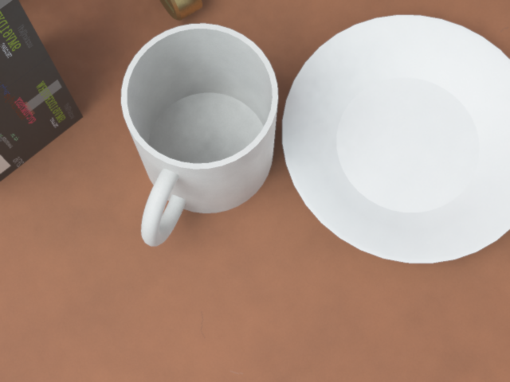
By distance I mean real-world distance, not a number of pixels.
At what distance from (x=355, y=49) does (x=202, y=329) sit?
204 mm

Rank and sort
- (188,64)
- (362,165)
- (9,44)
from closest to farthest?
(9,44) → (188,64) → (362,165)

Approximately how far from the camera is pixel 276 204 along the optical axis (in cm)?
50.5

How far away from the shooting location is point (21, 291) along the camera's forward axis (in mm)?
489

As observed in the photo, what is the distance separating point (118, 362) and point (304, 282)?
122mm

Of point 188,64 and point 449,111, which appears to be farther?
point 449,111

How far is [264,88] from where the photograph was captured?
456 mm

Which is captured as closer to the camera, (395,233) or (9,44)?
(9,44)

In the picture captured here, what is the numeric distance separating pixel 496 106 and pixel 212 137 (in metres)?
0.18

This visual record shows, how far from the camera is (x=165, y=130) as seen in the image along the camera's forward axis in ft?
1.69

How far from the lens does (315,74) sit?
509mm

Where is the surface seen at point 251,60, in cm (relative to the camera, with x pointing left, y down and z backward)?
(0.2, -7.3, -44.6)

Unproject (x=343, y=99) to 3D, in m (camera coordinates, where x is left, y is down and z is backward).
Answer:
(-0.057, -0.059, -0.518)

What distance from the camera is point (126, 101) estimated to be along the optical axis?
0.42 metres

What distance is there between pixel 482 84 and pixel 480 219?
91 mm

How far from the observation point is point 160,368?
47.7cm

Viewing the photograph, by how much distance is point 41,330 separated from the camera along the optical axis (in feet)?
1.58
